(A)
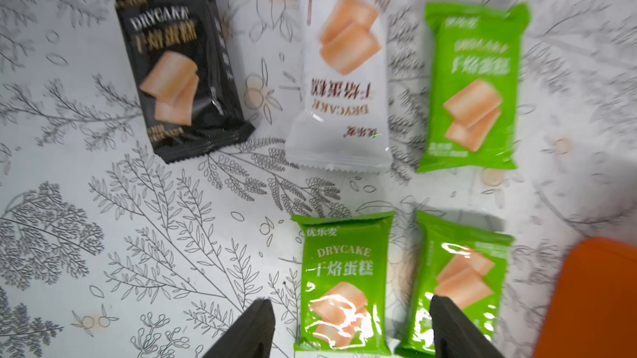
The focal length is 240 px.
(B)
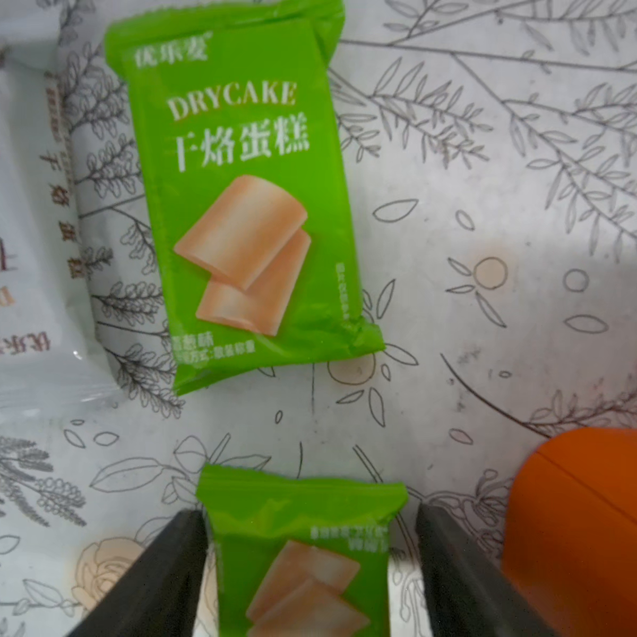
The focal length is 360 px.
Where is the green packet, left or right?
left
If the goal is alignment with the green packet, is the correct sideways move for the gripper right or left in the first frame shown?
right
